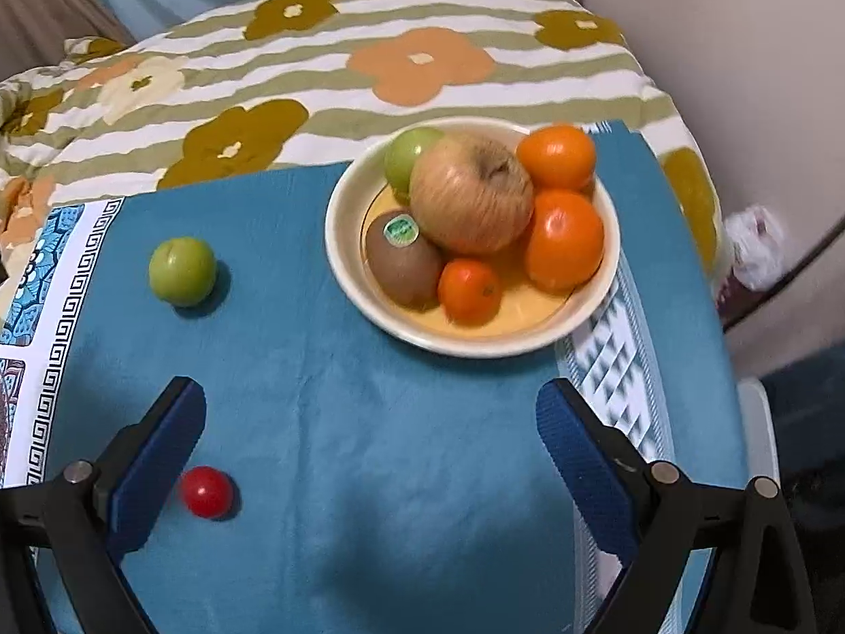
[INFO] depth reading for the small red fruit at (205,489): 205 mm.
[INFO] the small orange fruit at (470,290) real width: 38 mm.
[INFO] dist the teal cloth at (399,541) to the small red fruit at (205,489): 114 mm.
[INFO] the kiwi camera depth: 248 mm.
